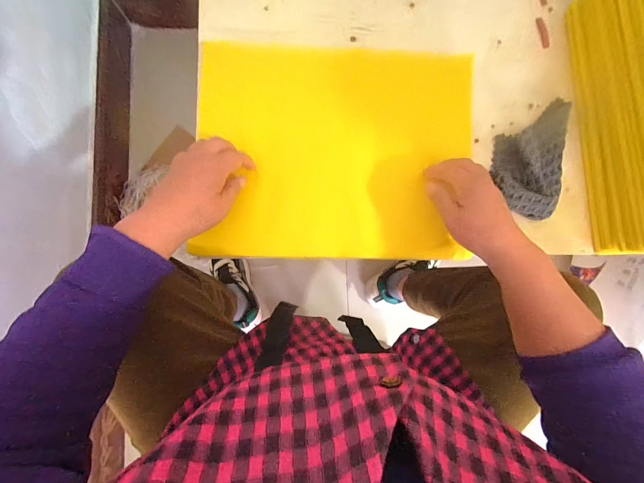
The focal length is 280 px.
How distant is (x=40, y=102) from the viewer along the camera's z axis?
53.4 cm

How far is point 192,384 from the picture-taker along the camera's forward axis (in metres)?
0.349

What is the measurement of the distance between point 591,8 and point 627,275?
57.8 cm

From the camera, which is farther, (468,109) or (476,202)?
(468,109)

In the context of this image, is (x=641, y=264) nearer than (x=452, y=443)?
No

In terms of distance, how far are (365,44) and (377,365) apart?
430 millimetres

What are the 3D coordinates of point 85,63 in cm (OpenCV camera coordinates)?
(-54.8, -41.1, 65.1)

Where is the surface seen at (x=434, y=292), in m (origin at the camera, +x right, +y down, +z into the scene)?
(0.216, 0.098, 0.540)

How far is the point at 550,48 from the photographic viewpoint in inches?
16.82

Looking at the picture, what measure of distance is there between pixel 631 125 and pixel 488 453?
43.4 cm

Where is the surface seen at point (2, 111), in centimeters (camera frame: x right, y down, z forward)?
(-52.0, -21.0, 45.7)

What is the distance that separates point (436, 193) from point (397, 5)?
0.311 metres

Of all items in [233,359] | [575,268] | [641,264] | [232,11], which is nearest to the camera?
[233,359]

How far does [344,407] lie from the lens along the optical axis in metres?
0.179

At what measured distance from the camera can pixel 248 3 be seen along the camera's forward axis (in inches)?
15.86

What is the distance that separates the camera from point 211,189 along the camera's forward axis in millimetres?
284

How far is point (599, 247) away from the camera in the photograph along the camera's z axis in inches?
15.60

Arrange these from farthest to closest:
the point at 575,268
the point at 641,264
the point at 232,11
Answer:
1. the point at 575,268
2. the point at 641,264
3. the point at 232,11

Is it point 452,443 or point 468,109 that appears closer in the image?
point 452,443

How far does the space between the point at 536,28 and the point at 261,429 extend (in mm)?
628

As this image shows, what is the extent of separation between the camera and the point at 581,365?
0.253 meters

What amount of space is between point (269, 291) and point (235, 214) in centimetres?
44.7

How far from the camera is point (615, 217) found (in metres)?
0.375
